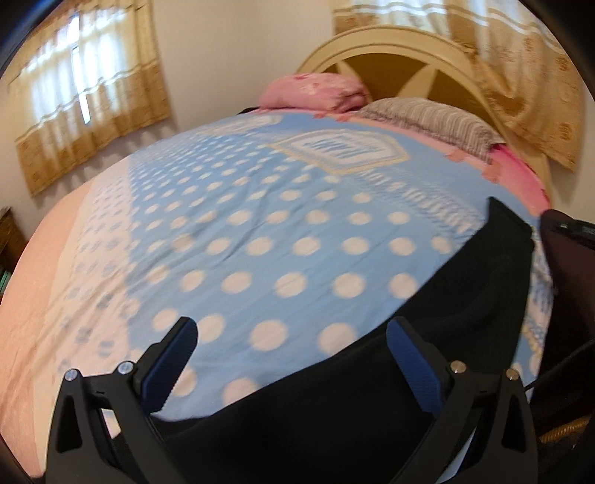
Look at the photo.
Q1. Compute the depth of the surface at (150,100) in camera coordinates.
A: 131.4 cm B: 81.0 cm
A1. A: 131.4 cm

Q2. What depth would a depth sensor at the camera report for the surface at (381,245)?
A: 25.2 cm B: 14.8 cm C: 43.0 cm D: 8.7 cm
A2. A: 25.2 cm

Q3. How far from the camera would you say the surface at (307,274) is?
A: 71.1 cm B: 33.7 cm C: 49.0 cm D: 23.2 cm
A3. D: 23.2 cm

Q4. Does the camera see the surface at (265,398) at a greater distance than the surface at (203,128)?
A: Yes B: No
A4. B: No

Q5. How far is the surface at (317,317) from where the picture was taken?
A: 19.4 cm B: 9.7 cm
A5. A: 19.4 cm

